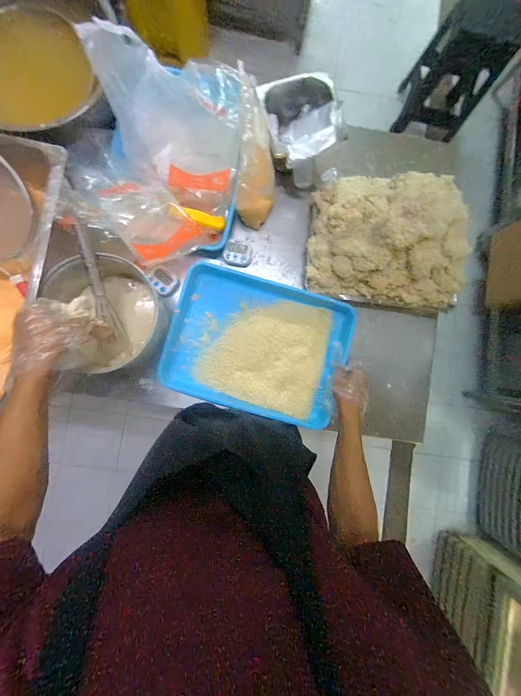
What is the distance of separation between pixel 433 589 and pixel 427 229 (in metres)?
1.780

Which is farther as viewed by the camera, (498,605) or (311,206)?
(498,605)

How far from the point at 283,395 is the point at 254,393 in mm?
69

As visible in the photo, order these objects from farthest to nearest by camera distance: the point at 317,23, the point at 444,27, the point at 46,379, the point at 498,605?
the point at 317,23 → the point at 444,27 → the point at 498,605 → the point at 46,379

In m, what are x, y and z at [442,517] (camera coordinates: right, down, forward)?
(1.004, 0.933, 1.420)

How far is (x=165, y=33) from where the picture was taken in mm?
1461

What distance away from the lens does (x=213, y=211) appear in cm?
62.5

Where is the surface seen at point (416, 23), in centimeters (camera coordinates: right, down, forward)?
(83.1, -172.4, 137.3)

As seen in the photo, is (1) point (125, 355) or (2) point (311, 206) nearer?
(1) point (125, 355)

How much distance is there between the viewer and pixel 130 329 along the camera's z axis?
0.633 meters

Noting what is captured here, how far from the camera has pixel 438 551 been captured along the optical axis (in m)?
1.379

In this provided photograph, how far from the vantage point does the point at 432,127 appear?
1.584 m

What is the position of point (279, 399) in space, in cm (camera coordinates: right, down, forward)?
(4.6, 12.3, 62.1)

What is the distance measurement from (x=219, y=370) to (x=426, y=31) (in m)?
2.113

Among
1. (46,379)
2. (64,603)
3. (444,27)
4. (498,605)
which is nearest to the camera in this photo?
(46,379)

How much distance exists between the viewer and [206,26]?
4.809 ft

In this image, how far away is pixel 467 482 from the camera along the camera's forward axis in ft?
4.623

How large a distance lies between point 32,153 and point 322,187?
596 millimetres

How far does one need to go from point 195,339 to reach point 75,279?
28.7 centimetres

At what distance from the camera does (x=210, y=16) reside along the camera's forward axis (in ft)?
4.723

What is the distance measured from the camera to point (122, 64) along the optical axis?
51.0 cm

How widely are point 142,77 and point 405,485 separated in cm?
202.3
